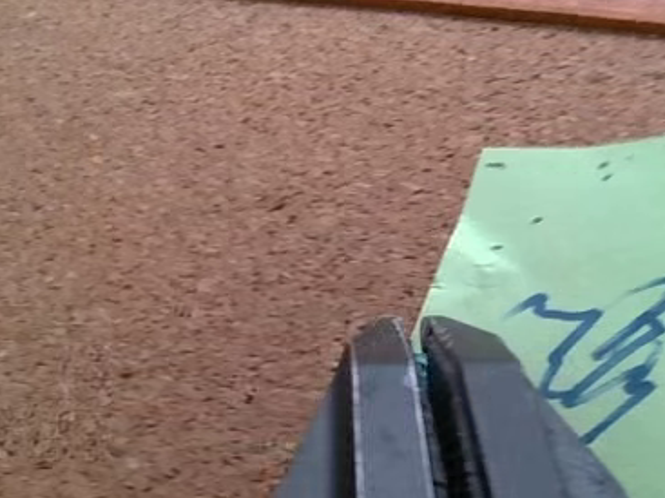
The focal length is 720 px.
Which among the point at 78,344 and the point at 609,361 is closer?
the point at 609,361

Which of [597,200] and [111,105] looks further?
[111,105]

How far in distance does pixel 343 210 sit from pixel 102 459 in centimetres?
6.1

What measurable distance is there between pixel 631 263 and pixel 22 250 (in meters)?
0.107

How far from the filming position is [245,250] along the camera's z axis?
0.129 meters

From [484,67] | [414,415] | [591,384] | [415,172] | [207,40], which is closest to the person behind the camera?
[414,415]

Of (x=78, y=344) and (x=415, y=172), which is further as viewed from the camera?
(x=415, y=172)

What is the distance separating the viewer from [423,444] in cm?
6.7

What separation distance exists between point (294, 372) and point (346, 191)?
42 mm

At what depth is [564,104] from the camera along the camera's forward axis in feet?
0.491

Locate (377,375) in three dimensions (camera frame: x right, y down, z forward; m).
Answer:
(0.005, 0.014, 0.077)

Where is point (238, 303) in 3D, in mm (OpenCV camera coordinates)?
(-16, 9, 120)

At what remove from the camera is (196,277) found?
4.94 inches

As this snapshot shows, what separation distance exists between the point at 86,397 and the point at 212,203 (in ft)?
0.150

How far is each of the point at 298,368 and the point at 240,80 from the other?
8.4cm

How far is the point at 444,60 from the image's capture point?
166 mm

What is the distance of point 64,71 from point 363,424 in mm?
145

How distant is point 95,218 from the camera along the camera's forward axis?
0.460ft

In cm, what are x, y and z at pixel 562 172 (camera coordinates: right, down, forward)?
(3.9, -1.3, 12.3)

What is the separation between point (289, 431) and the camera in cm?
10.2

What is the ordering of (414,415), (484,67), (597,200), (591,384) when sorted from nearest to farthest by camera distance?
1. (414,415)
2. (591,384)
3. (597,200)
4. (484,67)

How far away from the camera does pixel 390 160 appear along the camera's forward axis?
14.3 cm

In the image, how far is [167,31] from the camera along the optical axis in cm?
18.9
